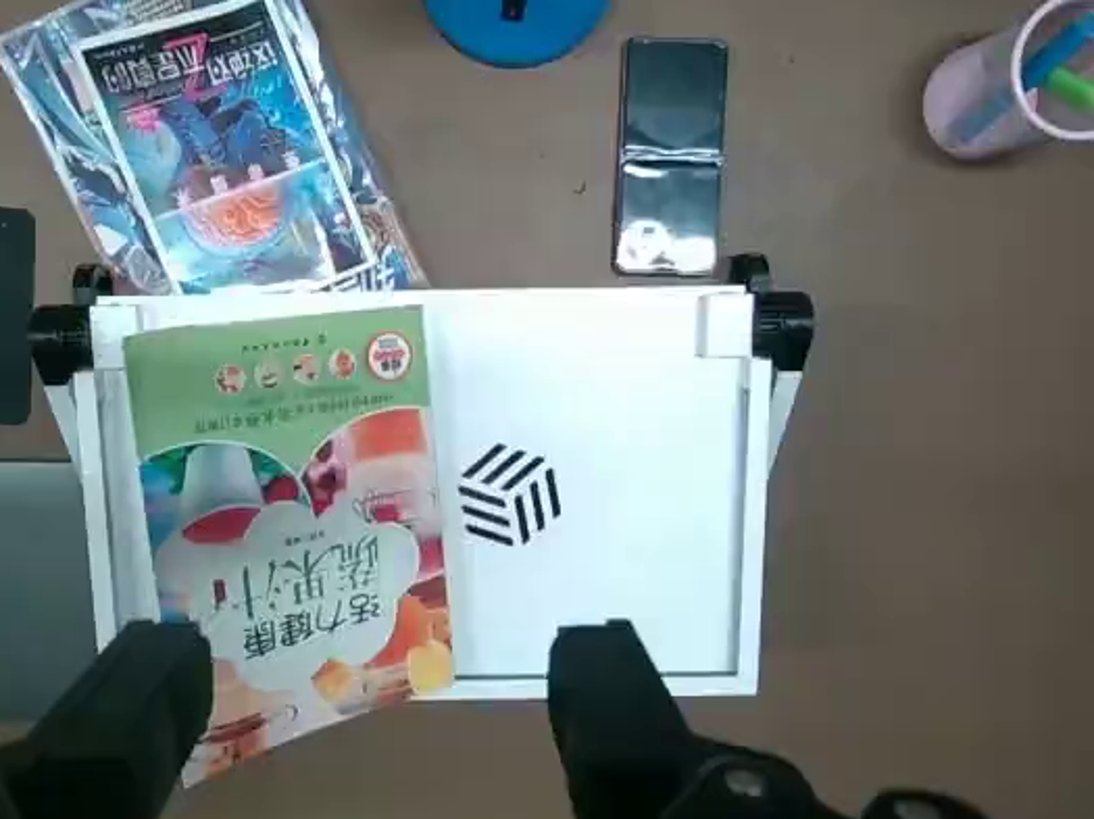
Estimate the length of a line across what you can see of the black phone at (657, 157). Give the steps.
True size ~ 7.7 cm
Opposite edges: (617, 155), (724, 161)
Size in pixels = sqrt((724 - 617)**2 + (161 - 155)**2) = 107 px
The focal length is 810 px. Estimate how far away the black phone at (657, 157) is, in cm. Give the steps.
Depth = focal length * true size / size in pixels = 810 * 7.7 / 107 = 58.3 cm
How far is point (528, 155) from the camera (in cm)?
58.9
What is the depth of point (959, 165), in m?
0.59
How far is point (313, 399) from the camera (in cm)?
44.9
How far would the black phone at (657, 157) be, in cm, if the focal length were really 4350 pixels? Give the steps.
Depth = focal length * true size / size in pixels = 4350 * 7.7 / 107 = 313.0 cm
